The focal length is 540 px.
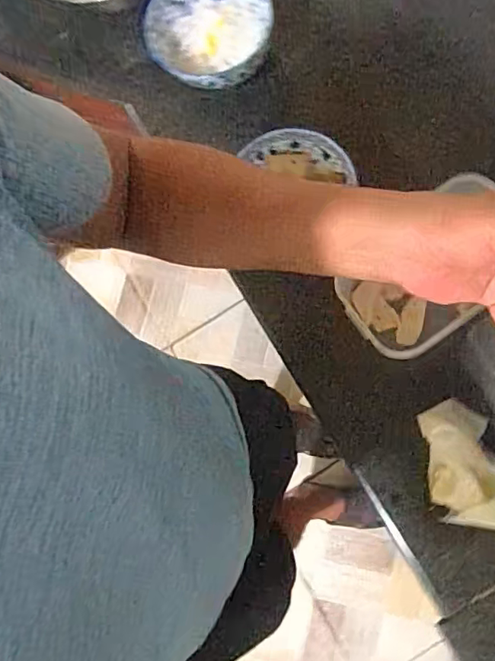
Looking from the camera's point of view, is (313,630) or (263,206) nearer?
(263,206)

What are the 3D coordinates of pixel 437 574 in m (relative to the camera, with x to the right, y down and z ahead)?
(0.246, 0.312, 0.632)

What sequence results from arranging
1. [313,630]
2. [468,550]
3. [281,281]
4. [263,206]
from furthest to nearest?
[313,630]
[281,281]
[468,550]
[263,206]

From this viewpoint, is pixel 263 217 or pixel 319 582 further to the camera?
pixel 319 582

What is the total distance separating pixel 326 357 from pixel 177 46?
1.635 feet

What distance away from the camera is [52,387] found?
263 mm

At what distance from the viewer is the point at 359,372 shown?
2.300 ft

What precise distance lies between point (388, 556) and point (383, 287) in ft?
2.743

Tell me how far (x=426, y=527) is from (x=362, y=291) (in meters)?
0.316

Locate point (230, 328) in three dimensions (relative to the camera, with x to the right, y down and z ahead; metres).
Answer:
(-0.019, 0.002, 1.446)

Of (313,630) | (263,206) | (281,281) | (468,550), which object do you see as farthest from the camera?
(313,630)

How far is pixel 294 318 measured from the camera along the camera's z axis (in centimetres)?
73.9

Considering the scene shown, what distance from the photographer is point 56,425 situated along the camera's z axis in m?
0.262

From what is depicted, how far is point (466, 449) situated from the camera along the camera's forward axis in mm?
609

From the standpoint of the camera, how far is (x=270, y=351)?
1.430 metres

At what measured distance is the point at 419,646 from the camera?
1163 millimetres

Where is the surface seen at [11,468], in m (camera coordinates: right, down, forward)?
(-0.090, 0.057, 0.242)

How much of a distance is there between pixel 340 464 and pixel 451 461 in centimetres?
69.9

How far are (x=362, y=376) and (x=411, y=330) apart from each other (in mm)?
92

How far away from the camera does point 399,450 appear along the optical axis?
668mm

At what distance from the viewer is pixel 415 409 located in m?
0.662

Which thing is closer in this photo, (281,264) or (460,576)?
(281,264)

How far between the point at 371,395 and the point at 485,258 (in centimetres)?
43.0
